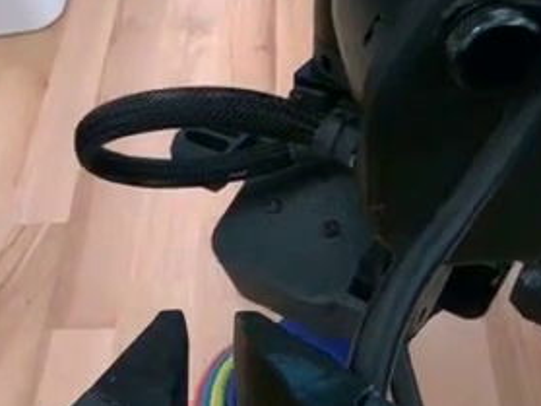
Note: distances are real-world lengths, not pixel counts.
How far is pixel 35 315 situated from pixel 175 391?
1.091ft

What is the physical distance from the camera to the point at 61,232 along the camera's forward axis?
40.9 cm

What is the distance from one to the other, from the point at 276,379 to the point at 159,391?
0.056ft

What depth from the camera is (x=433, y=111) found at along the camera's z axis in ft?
0.379

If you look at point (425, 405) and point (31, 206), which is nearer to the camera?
point (425, 405)

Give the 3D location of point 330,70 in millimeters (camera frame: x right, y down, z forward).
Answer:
(18, -41, 203)

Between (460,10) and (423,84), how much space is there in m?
0.012

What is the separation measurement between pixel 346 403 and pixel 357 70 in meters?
0.072

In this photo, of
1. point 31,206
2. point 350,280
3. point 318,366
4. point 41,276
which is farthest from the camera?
point 31,206

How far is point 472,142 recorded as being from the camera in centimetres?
12.0

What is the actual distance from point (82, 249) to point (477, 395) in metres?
0.243

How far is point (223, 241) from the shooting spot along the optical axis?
19.5 cm

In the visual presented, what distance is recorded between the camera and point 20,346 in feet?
1.188

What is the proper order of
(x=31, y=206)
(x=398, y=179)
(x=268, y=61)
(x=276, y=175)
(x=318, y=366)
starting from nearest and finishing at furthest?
(x=318, y=366), (x=398, y=179), (x=276, y=175), (x=31, y=206), (x=268, y=61)

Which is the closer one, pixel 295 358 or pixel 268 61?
pixel 295 358

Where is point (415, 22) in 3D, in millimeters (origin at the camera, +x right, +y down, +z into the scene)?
(23, -29, 109)

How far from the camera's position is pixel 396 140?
0.118 meters

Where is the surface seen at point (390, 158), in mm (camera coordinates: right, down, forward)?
(21, -8, 120)

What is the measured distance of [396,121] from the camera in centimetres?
11.5

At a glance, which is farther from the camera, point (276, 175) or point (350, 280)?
point (276, 175)

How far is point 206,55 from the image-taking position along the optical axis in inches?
19.40

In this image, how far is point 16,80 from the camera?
1.650 feet

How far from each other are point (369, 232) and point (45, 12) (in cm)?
43.9
